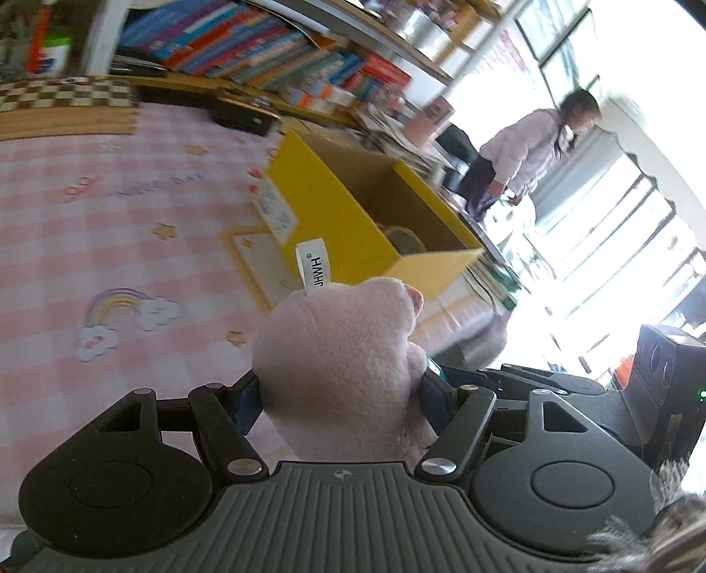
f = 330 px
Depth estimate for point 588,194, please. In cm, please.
It's about 292.2 centimeters away.

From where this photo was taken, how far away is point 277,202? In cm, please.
It's 38.4 centimeters away.

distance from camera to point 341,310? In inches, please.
About 4.8 inches.

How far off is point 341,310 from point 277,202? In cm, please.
That's roughly 29.7 centimeters.

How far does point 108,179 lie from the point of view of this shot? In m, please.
Around 0.304 meters.

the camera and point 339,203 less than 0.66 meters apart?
yes

